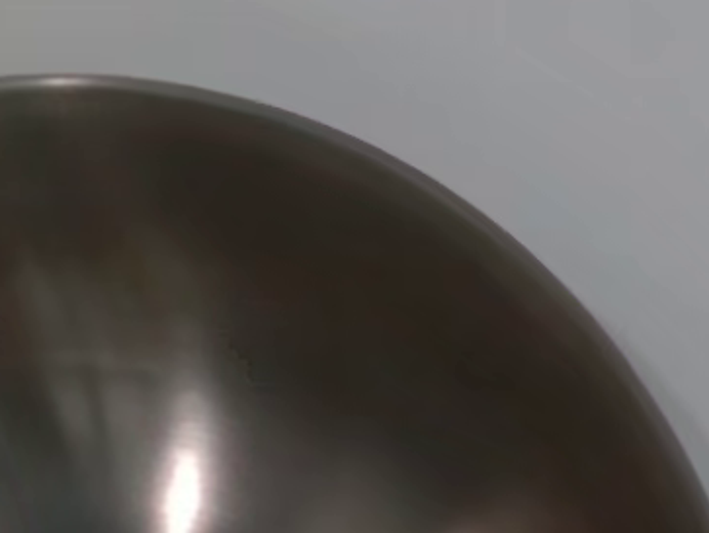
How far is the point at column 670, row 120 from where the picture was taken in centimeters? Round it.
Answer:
About 31cm.
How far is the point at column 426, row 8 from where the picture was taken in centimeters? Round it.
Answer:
About 33cm.
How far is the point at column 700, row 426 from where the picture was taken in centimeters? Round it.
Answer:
About 28cm.
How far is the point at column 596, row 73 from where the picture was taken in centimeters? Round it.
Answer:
About 32cm.
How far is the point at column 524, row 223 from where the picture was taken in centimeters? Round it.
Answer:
About 30cm.
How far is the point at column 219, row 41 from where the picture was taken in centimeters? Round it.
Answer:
About 32cm.
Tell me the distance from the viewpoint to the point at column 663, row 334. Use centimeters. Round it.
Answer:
Its depth is about 29cm.
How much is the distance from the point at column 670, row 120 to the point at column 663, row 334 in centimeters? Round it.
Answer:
approx 6cm
